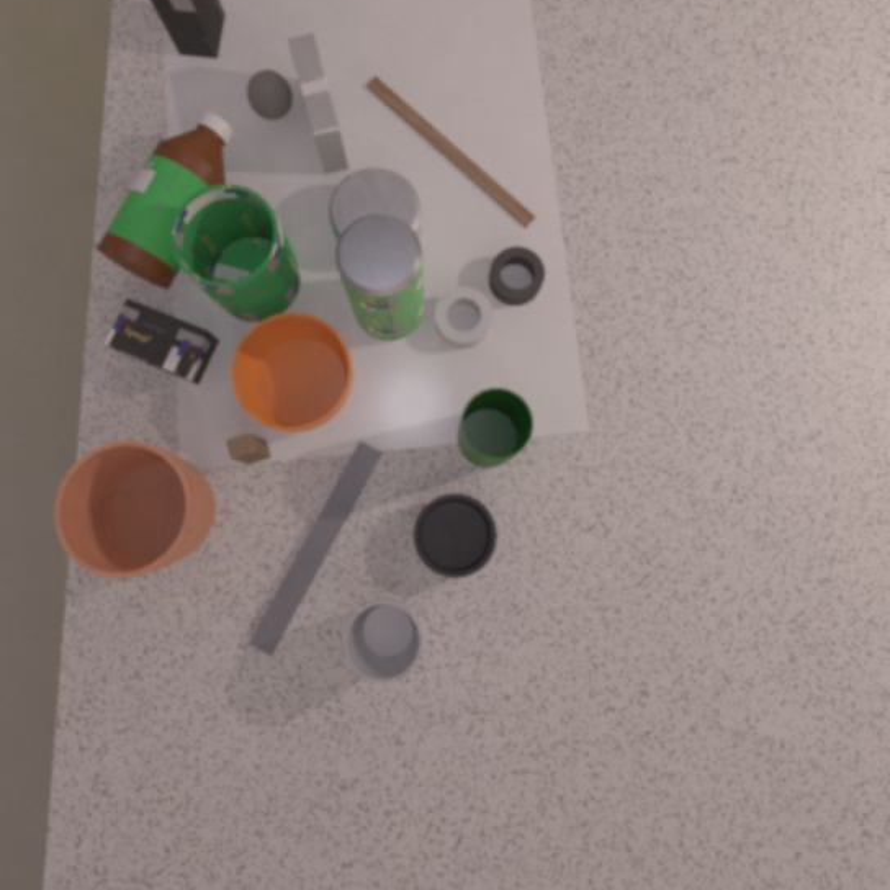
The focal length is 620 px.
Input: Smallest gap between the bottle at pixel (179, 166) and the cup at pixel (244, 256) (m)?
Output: 0.014 metres.
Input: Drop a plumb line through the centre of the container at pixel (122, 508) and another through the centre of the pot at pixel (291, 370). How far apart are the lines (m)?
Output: 0.169 metres.
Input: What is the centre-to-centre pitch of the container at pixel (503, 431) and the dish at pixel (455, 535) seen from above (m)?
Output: 0.093 metres.
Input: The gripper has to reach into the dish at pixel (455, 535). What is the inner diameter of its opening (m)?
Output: 0.063 metres.
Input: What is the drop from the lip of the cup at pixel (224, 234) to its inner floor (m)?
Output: 0.085 metres.
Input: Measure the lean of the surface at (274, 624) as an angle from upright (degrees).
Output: 89°.
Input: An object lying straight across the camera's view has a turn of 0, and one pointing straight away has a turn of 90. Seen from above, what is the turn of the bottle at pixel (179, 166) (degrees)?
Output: 64°.
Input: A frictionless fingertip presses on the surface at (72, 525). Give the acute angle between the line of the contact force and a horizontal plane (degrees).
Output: 2°.
